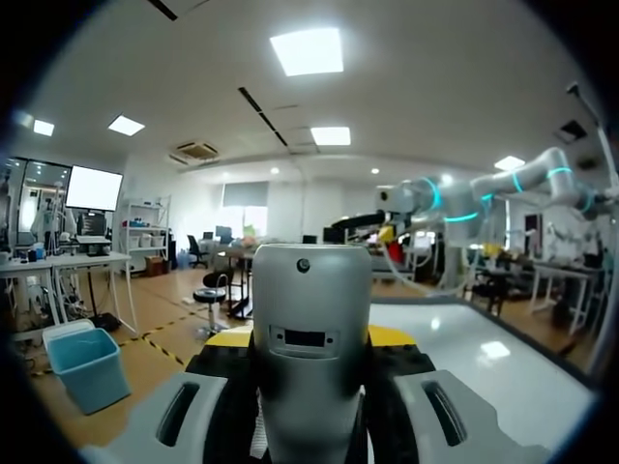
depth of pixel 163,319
65.1 in

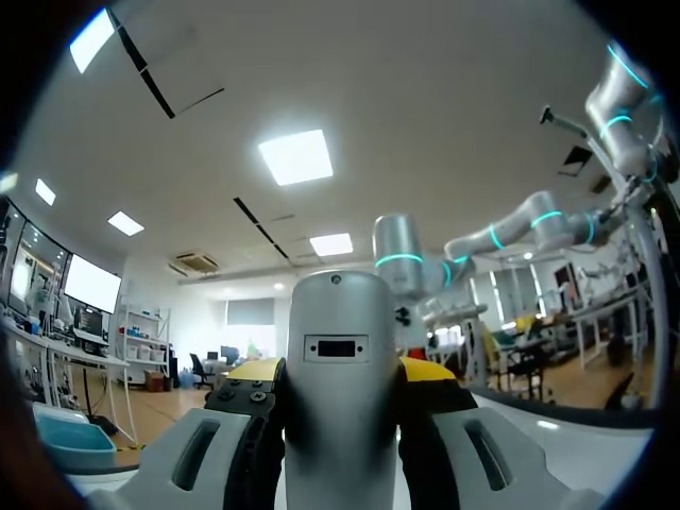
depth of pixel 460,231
134.0 in

